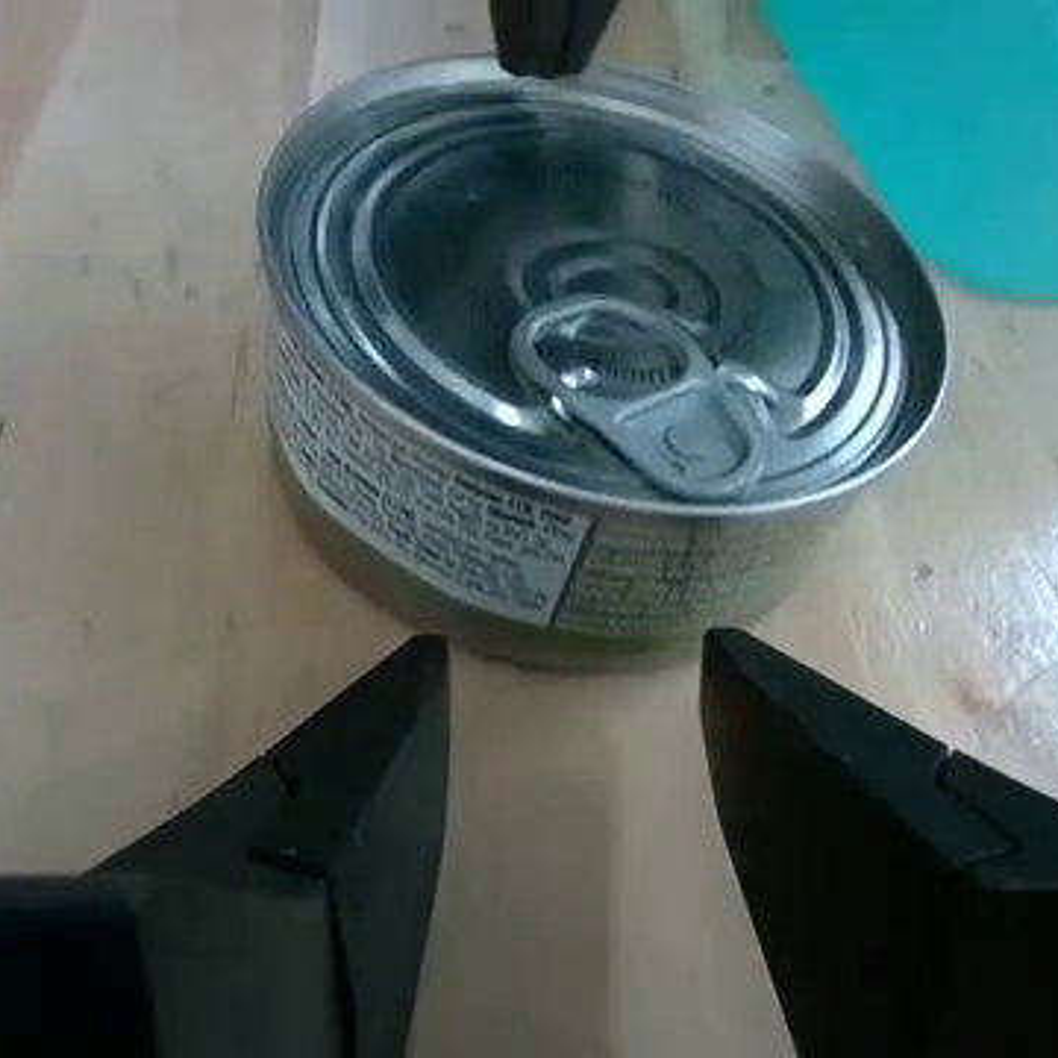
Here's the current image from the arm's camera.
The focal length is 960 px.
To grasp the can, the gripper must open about 0.08 m.
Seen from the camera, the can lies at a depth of 0.11 m.
